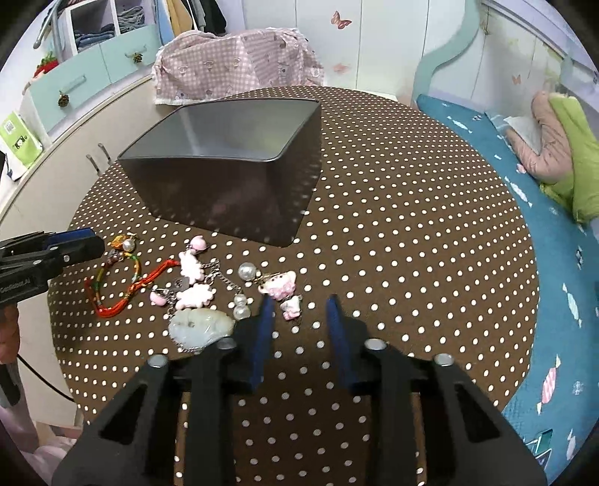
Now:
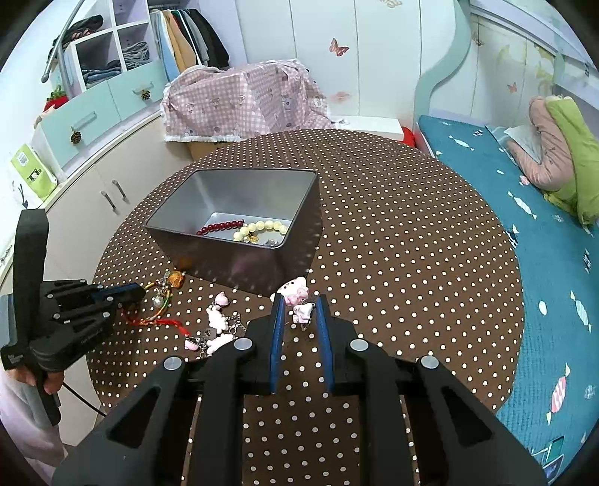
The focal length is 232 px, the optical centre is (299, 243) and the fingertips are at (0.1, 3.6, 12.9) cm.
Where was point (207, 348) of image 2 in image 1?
[176, 301]
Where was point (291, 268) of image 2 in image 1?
[285, 207]
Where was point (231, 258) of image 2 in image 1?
[213, 195]
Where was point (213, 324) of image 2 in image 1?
[186, 272]
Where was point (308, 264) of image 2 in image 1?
[304, 205]
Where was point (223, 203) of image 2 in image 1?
[209, 143]
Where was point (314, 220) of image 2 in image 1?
[311, 161]
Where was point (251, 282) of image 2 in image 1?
[235, 224]
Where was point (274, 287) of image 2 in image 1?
[264, 229]
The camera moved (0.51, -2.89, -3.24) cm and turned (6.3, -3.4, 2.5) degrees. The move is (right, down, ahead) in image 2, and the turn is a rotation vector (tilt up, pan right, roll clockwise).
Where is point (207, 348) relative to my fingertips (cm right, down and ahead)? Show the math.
Same point in image 1: (176, 301)
Lens distortion: too large to triangulate
Depth: about 16.4 cm
Right of the camera: about -7.4 cm
Down from the camera: about 8.5 cm
From the fingertips = (right, down, depth) - fingertips = (-7.4, 8.5, 16.4) - (0.1, 3.6, 12.9) = (-7.5, 4.9, 3.5) cm
If I closed now, would that point be between the fingertips? no
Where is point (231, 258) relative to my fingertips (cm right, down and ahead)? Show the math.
Same point in image 1: (213, 195)
Lens distortion: too large to triangulate
Depth: about 16.4 cm
Right of the camera: about -5.0 cm
Down from the camera: about 1.1 cm
From the fingertips = (right, down, depth) - fingertips = (-5.0, 1.1, 16.4) - (0.1, 3.6, 12.9) = (-5.1, -2.5, 3.5) cm
If I closed now, would that point be between the fingertips? no
